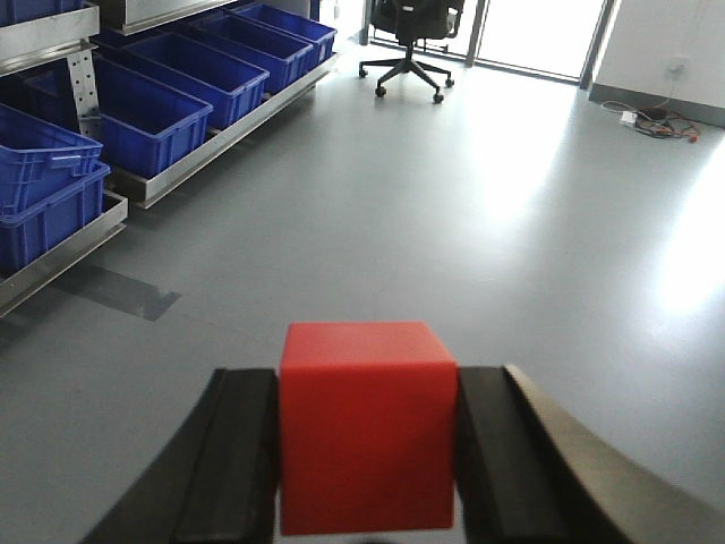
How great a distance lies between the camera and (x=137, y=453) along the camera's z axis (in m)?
1.227

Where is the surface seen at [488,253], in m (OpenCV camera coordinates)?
(0.463, 0.000, 2.052)

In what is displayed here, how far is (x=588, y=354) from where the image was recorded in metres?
1.654

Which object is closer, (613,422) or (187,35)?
(613,422)

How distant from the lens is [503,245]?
6.939 feet

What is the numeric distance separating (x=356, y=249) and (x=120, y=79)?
102.0 cm

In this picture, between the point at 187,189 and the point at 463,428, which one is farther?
the point at 187,189

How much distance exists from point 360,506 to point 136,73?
6.947ft

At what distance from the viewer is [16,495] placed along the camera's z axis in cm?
112.1

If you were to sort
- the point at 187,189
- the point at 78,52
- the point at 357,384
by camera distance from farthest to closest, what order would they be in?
the point at 187,189 > the point at 78,52 > the point at 357,384

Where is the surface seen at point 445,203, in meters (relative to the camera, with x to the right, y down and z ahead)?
(0.348, -0.209, 2.338)

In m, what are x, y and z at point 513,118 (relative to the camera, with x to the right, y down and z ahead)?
(0.892, -0.798, 3.314)

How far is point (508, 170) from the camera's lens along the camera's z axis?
2.685 metres

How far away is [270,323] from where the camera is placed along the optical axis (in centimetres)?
161.4

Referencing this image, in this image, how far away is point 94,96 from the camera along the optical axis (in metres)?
1.618

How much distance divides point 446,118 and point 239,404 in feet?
10.604

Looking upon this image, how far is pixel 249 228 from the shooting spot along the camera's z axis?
2.023m

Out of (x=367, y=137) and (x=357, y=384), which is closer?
(x=357, y=384)

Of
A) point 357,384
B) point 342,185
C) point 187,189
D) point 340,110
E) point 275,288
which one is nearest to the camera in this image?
point 357,384

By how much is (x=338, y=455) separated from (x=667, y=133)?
148.72 inches

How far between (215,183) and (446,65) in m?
2.440

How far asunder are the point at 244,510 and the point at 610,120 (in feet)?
12.439

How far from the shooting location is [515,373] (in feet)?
0.373
